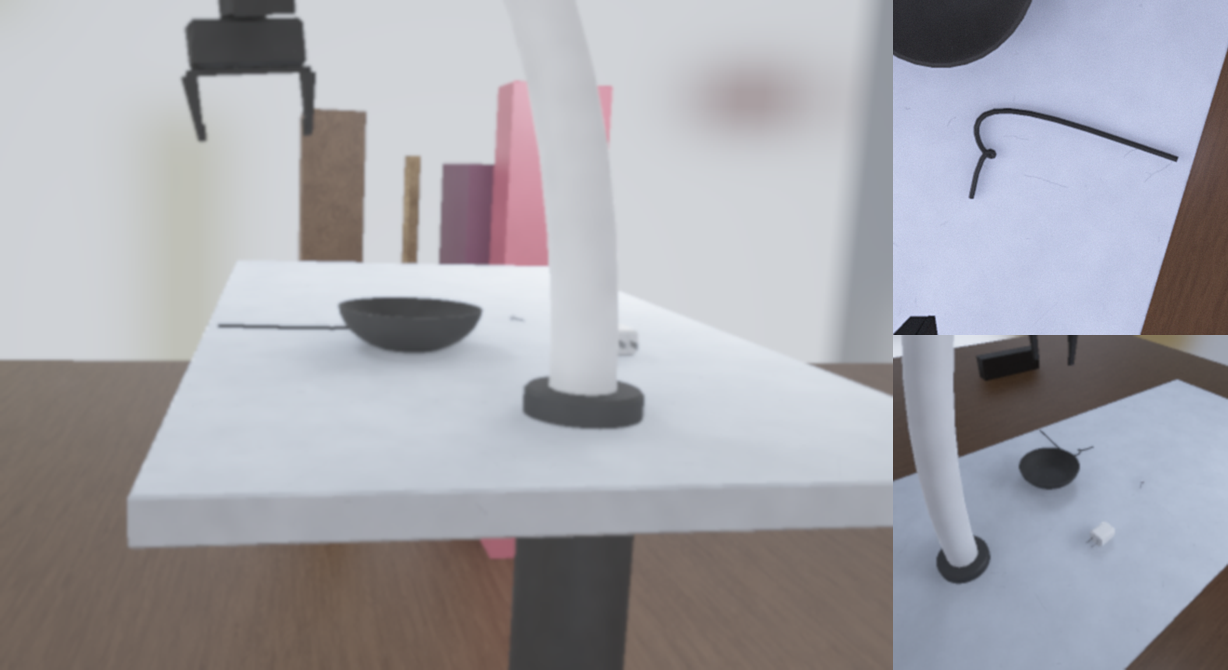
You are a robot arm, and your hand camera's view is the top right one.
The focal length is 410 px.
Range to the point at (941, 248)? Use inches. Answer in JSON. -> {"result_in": 14.6}
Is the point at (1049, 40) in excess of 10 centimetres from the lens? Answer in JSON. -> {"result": true}
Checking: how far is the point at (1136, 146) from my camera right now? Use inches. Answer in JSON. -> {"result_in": 12.1}
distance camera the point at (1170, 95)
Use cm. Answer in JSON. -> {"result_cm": 29.8}
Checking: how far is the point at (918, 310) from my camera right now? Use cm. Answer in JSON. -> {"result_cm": 39.5}
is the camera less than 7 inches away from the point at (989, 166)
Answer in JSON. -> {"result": false}
